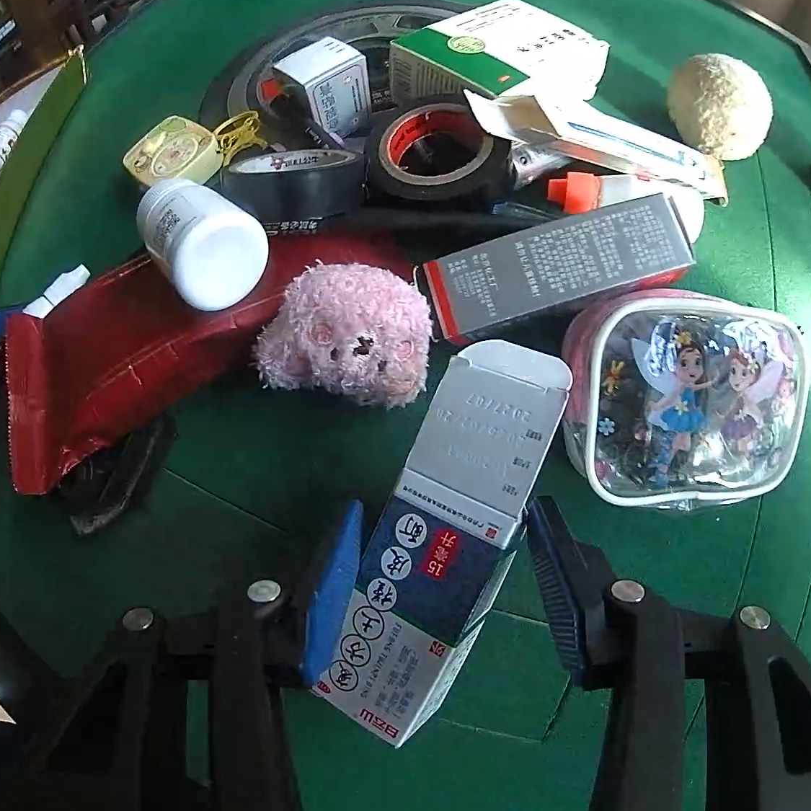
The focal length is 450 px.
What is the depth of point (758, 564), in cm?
15.2
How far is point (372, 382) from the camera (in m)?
0.137
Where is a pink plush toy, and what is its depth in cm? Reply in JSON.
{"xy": [347, 347], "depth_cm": 13.2}
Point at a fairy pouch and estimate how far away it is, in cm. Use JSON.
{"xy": [684, 399], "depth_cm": 13.5}
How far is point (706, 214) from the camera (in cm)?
20.3
